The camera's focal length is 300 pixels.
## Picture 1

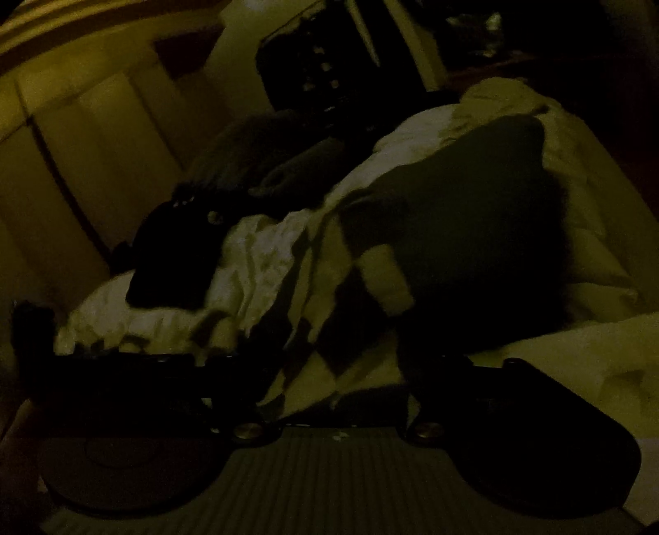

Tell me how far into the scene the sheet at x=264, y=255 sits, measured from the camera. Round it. 0.61 metres
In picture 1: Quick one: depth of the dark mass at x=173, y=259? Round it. 0.56 metres
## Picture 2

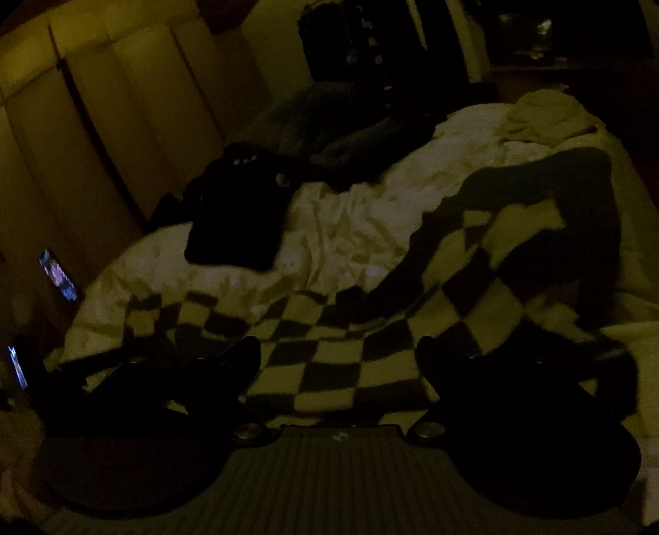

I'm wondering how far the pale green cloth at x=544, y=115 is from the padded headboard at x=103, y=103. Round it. 1.97 metres
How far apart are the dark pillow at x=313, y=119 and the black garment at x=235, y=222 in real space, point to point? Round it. 0.40 metres
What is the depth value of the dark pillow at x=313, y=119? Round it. 0.78 metres
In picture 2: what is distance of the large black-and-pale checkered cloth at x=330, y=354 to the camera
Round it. 0.32 metres
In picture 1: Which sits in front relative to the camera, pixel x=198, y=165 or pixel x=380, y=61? Pixel x=198, y=165
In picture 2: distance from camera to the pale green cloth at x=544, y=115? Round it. 0.59 metres
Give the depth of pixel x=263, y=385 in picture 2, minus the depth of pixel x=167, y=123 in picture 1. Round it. -1.41 metres
